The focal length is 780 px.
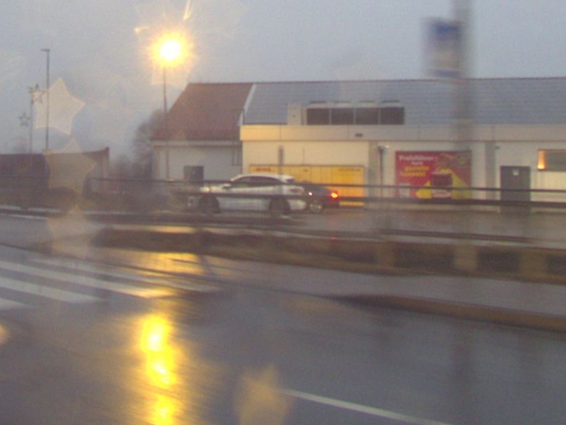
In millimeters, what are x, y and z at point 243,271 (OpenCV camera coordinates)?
(-627, 873, 12088)

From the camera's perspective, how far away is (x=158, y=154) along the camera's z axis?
45762mm

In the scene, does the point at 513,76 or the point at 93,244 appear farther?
the point at 93,244

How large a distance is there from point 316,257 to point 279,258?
60.1 inches

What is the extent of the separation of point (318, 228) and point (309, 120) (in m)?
26.5

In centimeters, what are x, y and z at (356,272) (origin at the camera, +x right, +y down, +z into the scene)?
(103, 84, 1209)

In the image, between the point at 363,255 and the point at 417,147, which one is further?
the point at 417,147

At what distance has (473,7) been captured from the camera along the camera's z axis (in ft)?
35.8

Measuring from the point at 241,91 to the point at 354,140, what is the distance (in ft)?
62.7

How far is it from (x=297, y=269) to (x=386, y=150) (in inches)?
1094

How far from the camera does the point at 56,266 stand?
39.3 feet

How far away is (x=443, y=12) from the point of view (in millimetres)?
10843

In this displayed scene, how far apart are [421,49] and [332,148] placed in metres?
28.7

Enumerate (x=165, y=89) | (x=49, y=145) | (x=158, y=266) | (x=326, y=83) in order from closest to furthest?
(x=158, y=266) → (x=165, y=89) → (x=49, y=145) → (x=326, y=83)

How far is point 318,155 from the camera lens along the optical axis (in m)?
39.7

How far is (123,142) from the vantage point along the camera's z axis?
22634mm

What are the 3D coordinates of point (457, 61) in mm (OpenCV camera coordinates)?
(2341, -2026, 11207)

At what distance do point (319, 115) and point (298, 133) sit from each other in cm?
195

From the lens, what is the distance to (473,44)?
35.6 ft

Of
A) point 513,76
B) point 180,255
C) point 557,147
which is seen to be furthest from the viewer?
point 557,147

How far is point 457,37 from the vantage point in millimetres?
11129

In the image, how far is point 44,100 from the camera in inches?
1747

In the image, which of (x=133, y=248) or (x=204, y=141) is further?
(x=204, y=141)
